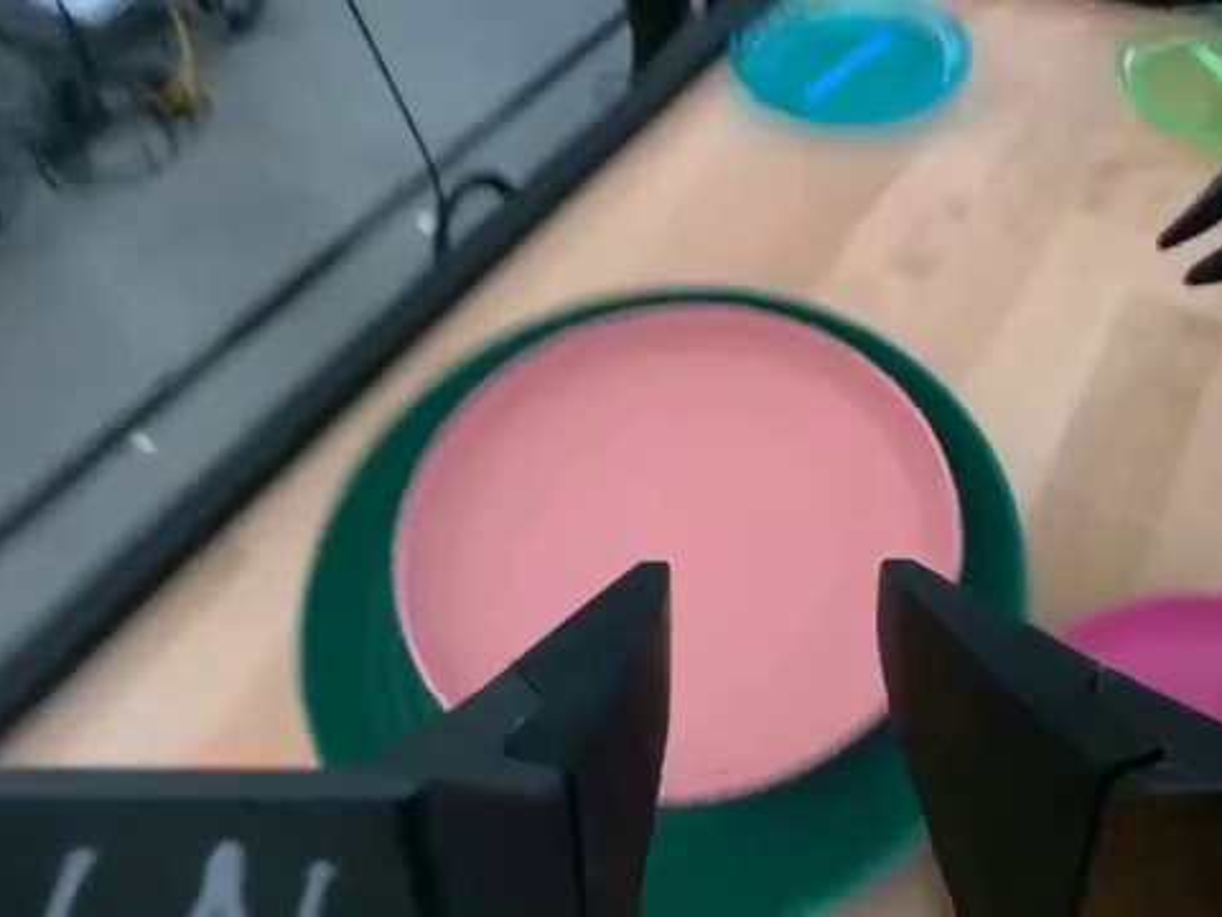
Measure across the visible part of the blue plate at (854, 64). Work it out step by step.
Real span ≈ 15.3 cm
Edges: (734, 64), (968, 64)
Span in pixels = 968 - 734 = 234 px
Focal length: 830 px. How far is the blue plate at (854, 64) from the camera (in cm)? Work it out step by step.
Distance from the camera = focal length * real span / span in pixels = 830 * 15.3 / 234 = 54.3 cm
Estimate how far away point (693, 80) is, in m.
0.548
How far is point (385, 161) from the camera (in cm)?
209.4
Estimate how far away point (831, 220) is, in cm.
46.4
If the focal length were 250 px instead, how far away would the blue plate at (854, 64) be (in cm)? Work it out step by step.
Distance from the camera = focal length * real span / span in pixels = 250 * 15.3 / 234 = 16.3 cm
